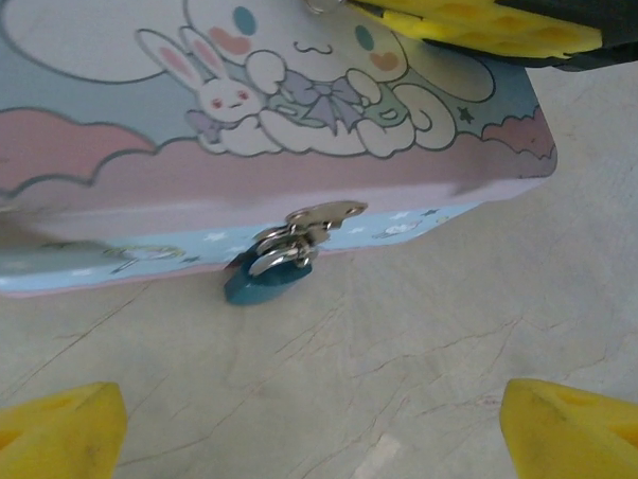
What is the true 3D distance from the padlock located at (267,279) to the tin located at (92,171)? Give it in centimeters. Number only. 6.6
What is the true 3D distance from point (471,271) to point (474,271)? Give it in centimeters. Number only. 0.2
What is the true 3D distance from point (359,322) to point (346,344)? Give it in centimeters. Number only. 1.2
